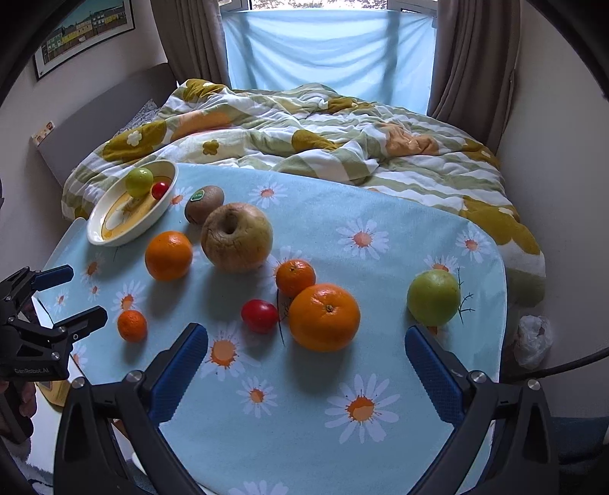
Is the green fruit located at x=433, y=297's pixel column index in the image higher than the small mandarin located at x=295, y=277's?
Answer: yes
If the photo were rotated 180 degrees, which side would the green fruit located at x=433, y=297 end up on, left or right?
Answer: left
